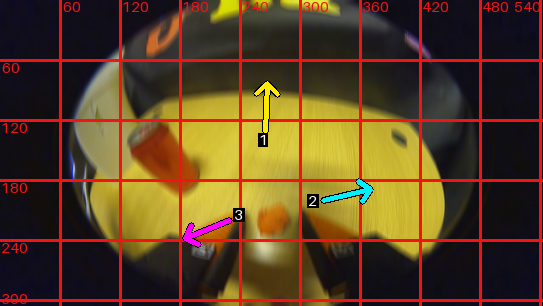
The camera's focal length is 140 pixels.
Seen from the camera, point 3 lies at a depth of 7.3 cm.
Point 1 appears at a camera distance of 33.8 cm.
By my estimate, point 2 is 15.6 cm from the camera.
